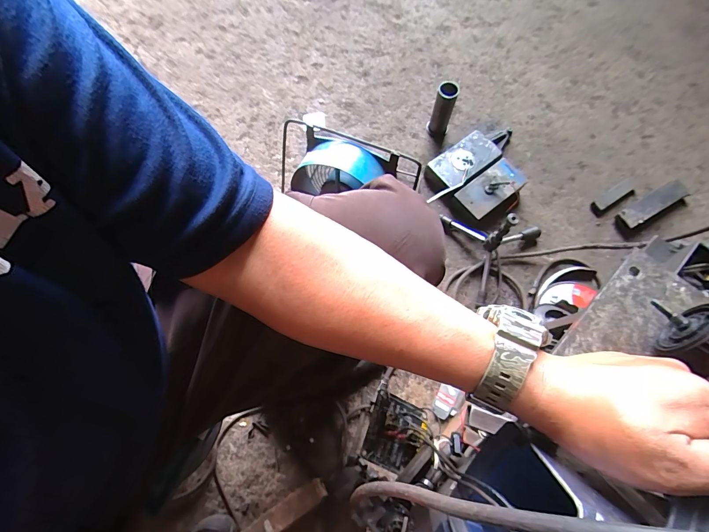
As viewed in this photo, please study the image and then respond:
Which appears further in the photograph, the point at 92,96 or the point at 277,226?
the point at 277,226

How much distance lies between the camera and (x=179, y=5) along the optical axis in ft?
3.292

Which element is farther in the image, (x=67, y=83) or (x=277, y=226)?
(x=277, y=226)

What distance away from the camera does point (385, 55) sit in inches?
36.84

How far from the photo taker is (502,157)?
80.1 cm

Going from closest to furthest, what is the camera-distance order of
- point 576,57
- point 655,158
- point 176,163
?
point 176,163 → point 655,158 → point 576,57

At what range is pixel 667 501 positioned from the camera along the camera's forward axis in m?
0.184

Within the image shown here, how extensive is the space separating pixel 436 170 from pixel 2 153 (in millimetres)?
764

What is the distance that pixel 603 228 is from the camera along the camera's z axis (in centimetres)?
78.5

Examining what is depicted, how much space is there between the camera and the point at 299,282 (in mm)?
235

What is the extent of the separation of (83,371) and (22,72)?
16.4cm

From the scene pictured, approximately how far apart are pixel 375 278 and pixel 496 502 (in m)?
0.186

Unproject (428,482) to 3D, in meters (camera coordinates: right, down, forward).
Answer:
(0.087, 0.255, 0.404)

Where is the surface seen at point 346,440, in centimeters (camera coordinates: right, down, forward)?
(-1.7, 34.1, 67.1)

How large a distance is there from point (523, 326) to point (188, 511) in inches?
28.49

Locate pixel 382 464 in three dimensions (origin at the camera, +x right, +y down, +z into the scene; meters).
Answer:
(0.035, 0.247, 0.427)

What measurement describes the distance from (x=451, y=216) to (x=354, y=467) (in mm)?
562

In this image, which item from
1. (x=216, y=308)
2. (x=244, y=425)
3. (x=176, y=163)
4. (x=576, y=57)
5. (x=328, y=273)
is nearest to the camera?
(x=176, y=163)

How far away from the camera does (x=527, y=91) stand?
2.966 feet

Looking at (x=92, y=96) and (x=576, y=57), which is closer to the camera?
(x=92, y=96)

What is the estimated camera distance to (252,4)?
3.297 ft

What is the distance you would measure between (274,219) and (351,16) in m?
1.002

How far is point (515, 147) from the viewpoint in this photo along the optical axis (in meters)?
0.850
